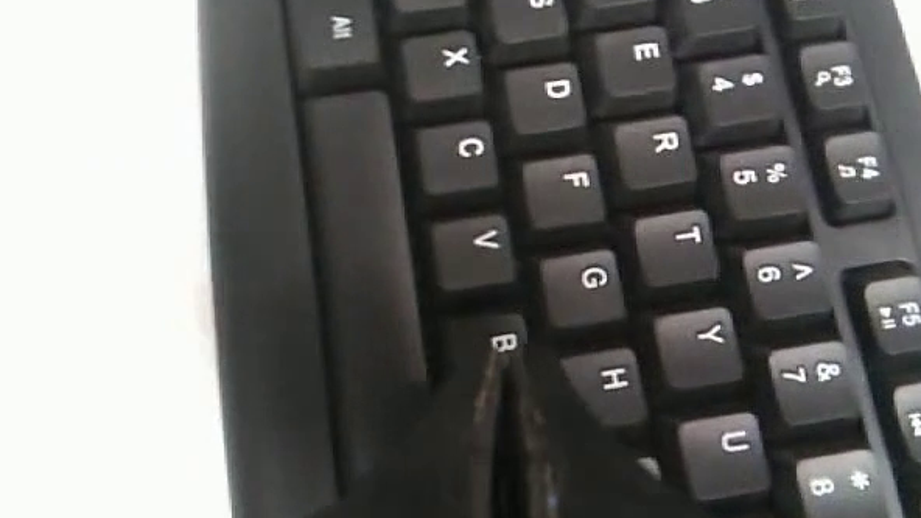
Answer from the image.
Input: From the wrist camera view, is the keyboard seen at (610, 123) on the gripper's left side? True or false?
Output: false
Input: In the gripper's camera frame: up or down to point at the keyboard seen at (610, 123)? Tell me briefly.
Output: It has to go up to point at the keyboard seen at (610, 123).
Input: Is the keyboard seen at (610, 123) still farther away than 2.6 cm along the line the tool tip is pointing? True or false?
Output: true
